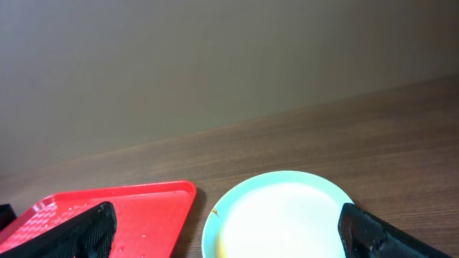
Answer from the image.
Question: Please say distance from gripper finger tip until the red tray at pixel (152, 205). A rough figure will do. Reply in plain English.
Answer: The gap is 358 millimeters.

Question: To aim the TCP right at the plate at pixel (273, 218), is that up or down in the image? Reply in plain English.
Answer: Down in the wrist-cam view.

Question: How far forward, along the gripper's axis, is the plate at pixel (273, 218) from the tips of the jaws? A rough figure will do. Reply in plain English.
Answer: 160 millimeters or so.

Question: lateral offset of the plate at pixel (273, 218) from the end effector's fingertips. A rough figure will do. Reply in plain English.
Answer: Should be 60 millimeters right.

